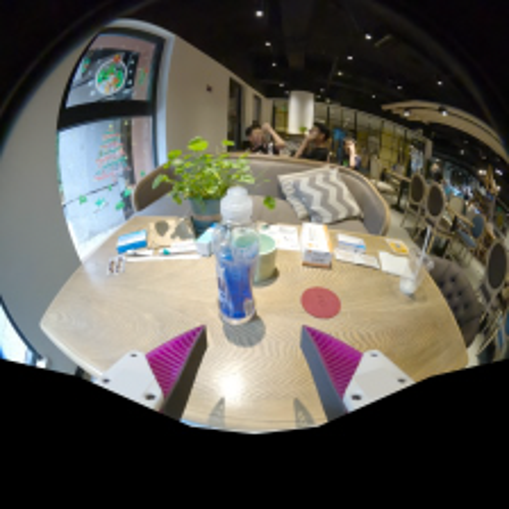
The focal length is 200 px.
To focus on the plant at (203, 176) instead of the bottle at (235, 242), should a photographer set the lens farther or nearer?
farther
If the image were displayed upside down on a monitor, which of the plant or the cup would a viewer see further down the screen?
the plant
